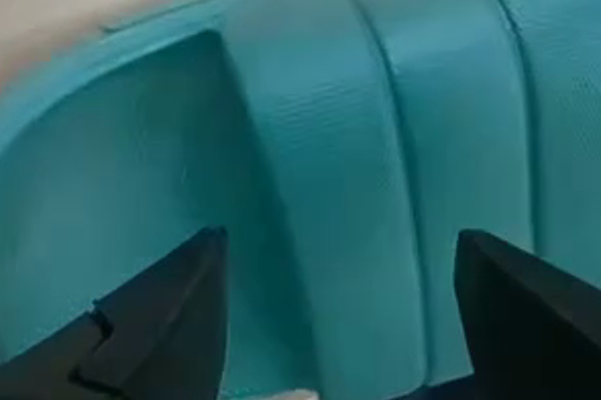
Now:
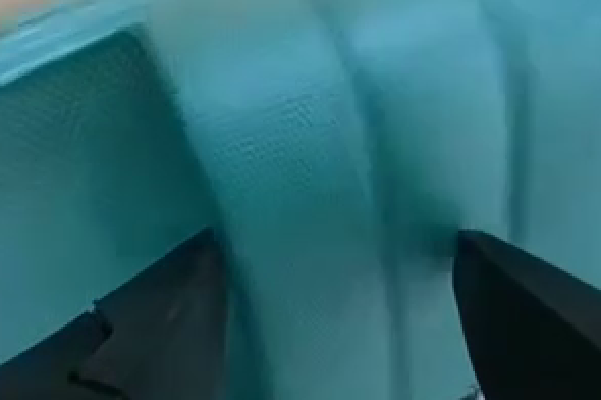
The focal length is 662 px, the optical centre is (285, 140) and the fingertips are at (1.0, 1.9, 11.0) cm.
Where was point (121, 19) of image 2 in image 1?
[204, 23]
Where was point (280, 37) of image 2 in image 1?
[327, 44]
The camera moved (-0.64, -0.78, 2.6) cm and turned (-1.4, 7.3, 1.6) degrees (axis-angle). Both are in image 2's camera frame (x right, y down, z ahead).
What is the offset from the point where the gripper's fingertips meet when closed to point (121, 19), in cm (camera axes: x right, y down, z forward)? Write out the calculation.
In image 1: (204, 23)
Lens distortion: small, but the parallax is too slight for a reliable depth
Depth ≈ 10.5 cm
Right of the camera = (x - centre x) × depth / focal length = (121 - 285) × 10.5 / 662 = -2.6 cm
Down from the camera = (y - centre y) × depth / focal length = (19 - 140) × 10.5 / 662 = -1.9 cm
Offset = (right, down, depth) - fingertips = (-2.6, -1.9, 10.5) - (1.0, 1.9, 11.0) = (-3.6, -3.8, -0.5) cm
Would the fingertips close on that exact spot? no
